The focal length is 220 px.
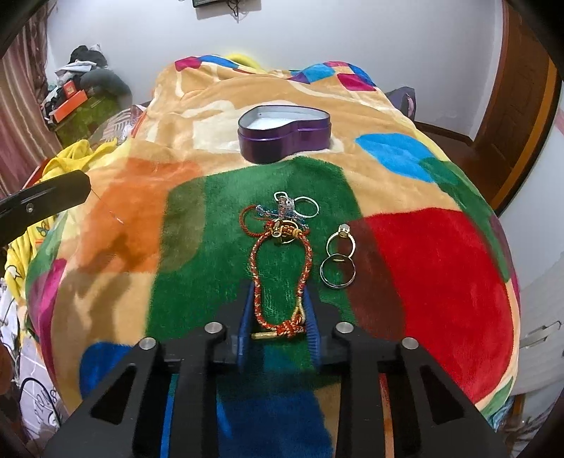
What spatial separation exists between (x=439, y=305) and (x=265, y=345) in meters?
0.107

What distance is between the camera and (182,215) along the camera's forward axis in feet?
0.525

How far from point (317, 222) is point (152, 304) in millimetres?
121

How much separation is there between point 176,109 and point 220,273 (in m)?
0.340

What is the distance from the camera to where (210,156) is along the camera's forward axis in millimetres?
212

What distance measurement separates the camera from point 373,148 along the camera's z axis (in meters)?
0.209

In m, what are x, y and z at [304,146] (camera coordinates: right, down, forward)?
(0.030, -0.089, 0.208)

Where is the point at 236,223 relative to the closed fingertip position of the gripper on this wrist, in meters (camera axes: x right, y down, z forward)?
(-0.028, -0.043, 0.025)

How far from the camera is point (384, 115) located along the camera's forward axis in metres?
0.277

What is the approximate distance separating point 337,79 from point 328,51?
32.18 inches

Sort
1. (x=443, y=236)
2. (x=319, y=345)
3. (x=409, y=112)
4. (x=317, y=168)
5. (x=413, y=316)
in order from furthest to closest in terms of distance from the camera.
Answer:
(x=409, y=112), (x=317, y=168), (x=443, y=236), (x=413, y=316), (x=319, y=345)

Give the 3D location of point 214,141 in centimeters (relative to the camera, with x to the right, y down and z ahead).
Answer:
(-7.4, -11.3, 24.4)

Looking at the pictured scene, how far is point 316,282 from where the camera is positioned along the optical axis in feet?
0.403

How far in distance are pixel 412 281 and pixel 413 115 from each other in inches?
58.20

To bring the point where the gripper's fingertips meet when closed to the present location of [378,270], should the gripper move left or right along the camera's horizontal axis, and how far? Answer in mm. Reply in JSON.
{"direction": "right", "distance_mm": 63}

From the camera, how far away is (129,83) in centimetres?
111.7

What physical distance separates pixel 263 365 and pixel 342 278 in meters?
0.066

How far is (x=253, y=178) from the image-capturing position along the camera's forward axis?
18.7cm

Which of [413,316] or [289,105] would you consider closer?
[413,316]

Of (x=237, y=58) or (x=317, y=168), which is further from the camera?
(x=237, y=58)

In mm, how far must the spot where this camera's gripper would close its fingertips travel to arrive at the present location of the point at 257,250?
29

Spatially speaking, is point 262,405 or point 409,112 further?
point 409,112

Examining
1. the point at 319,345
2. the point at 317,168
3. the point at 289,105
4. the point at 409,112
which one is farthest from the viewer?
the point at 409,112

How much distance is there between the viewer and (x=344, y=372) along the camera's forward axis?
0.062 meters

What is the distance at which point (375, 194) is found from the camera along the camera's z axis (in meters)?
0.153

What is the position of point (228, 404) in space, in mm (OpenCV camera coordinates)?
(-22, 82, 79)

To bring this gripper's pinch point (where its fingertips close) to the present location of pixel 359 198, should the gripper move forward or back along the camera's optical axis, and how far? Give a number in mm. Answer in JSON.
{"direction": "forward", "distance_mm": 26}
